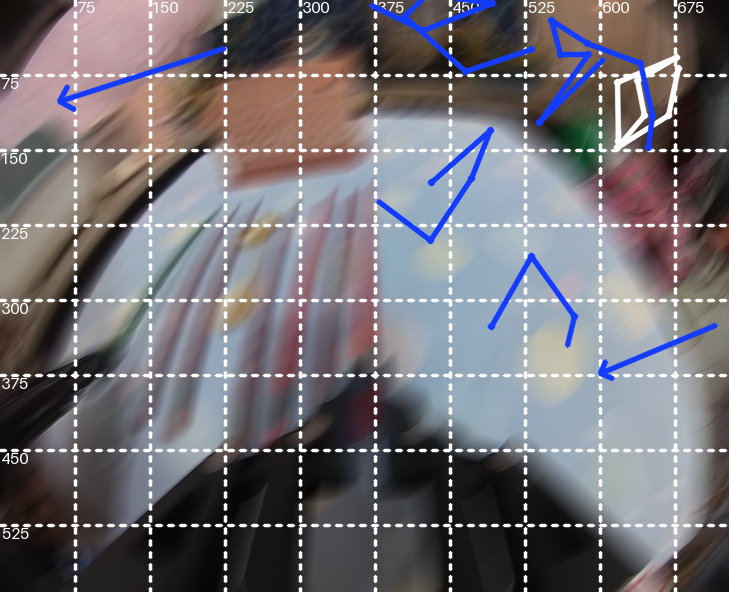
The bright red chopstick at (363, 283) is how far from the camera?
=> 187 millimeters.
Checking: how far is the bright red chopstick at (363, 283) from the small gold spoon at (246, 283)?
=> 96 millimeters.
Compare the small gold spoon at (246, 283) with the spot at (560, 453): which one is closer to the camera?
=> The spot at (560, 453).
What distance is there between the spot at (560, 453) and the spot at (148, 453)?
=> 250 millimeters.
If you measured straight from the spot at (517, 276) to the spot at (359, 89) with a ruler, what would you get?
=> 771 millimeters.
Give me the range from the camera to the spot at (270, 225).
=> 248 millimeters.
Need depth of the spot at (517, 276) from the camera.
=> 179 millimeters.
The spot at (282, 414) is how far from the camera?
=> 141 millimeters.
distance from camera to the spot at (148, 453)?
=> 128 millimeters.
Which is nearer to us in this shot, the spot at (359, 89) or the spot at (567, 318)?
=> The spot at (567, 318).
